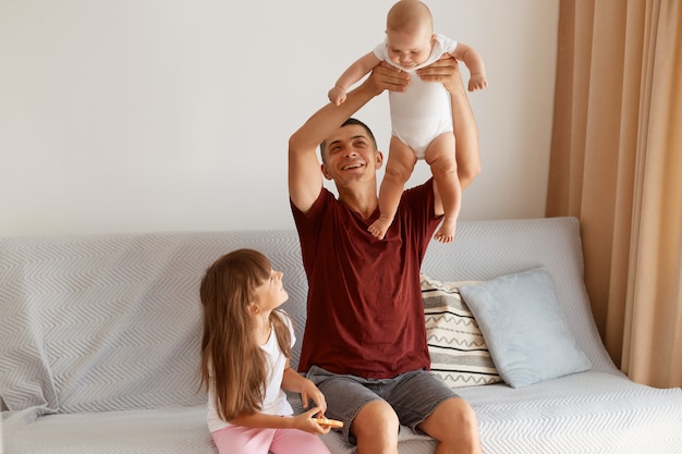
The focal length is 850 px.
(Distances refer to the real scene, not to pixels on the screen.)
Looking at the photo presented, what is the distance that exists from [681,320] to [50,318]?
72.7 inches

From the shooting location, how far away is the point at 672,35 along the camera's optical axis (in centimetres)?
252

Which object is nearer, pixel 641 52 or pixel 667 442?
pixel 667 442

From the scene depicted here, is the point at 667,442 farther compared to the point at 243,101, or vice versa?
the point at 243,101

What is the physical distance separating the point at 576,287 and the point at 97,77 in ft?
5.63

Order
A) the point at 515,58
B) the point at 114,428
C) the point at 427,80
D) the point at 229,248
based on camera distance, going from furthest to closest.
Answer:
the point at 515,58 > the point at 229,248 > the point at 114,428 > the point at 427,80

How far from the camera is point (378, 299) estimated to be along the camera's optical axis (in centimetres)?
219

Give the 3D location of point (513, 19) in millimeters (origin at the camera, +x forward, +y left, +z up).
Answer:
(3158, -640, 771)

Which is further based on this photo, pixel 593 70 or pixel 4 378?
pixel 593 70

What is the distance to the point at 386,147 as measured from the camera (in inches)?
120

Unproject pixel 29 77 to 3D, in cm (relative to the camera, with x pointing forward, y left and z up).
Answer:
(262, 96, 46)

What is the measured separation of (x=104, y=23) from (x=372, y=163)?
1.05 meters

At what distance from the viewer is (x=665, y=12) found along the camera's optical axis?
8.31 ft

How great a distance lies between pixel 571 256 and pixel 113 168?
5.11ft

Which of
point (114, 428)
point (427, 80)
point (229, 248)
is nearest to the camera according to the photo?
point (427, 80)

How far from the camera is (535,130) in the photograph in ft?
10.7

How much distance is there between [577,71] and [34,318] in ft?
6.64

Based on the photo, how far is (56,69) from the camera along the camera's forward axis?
8.66 feet

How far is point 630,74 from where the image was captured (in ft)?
9.05

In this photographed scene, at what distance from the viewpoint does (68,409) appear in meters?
2.33

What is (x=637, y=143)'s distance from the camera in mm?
2701

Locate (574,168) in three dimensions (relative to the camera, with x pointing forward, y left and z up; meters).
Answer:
(3.13, -0.86, 0.22)

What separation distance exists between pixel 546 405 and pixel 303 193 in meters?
0.88
